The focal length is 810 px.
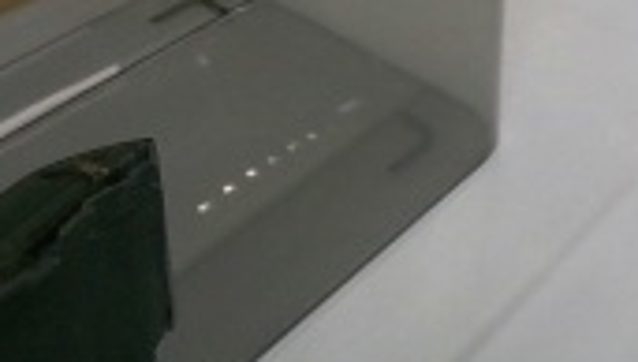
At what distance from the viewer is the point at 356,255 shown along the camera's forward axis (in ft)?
0.74

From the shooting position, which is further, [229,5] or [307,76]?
[229,5]

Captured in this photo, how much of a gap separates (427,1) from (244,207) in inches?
2.49

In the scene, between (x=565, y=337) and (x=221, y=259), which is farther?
(x=565, y=337)

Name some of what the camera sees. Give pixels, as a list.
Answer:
- box (72, 72)

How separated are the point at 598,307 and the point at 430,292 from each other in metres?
0.05

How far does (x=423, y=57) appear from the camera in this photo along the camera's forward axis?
0.20 m

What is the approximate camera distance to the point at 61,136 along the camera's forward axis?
139 millimetres

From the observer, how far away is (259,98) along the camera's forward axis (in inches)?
6.64

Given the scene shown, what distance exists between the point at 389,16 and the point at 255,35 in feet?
0.13

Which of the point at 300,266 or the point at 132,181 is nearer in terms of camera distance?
the point at 132,181

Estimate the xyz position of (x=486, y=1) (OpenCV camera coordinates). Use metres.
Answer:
(0.044, -0.047, 0.207)

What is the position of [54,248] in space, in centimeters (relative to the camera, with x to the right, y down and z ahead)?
(-2.2, 0.6, 7.4)

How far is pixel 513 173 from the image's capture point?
0.25 metres

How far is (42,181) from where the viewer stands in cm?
8.4

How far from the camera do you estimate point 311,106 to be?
181mm

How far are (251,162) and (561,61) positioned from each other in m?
0.15

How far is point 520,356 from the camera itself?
0.675 ft
